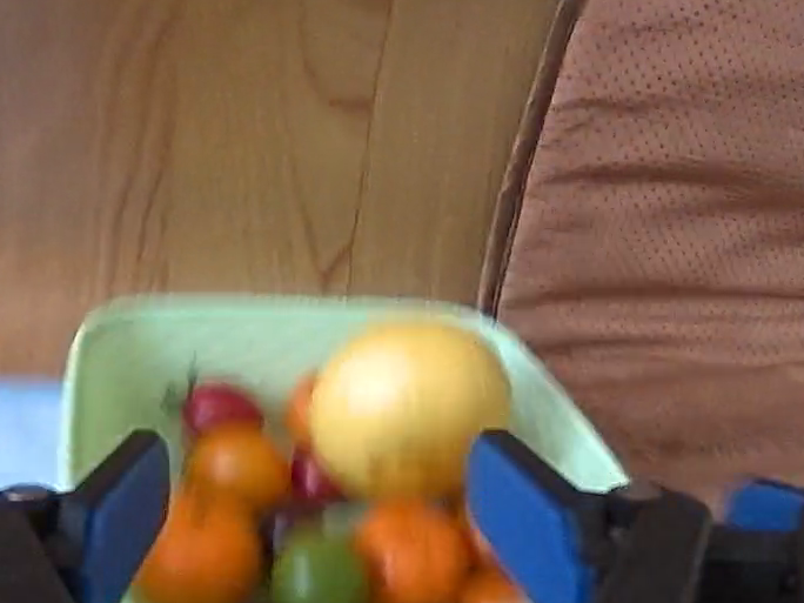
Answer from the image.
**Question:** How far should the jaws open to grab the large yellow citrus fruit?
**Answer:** roughly 0.064 meters

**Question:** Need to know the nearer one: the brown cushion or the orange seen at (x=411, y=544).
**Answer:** Going with the orange.

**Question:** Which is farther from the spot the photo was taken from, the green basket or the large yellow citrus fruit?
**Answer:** The green basket is deeper.

